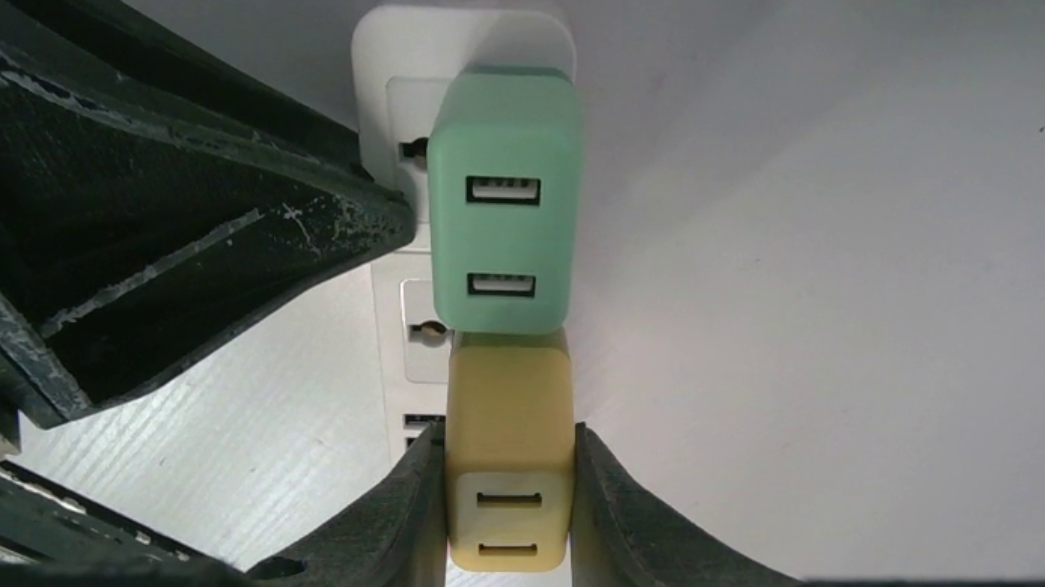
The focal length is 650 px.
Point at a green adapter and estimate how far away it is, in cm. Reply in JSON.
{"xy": [506, 146], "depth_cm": 11.0}
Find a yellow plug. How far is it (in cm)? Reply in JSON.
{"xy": [511, 414], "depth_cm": 12.8}
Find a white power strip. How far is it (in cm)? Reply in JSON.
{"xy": [422, 41], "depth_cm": 13.5}
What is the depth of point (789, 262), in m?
0.200
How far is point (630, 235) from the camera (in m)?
0.194
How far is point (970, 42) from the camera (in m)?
0.164
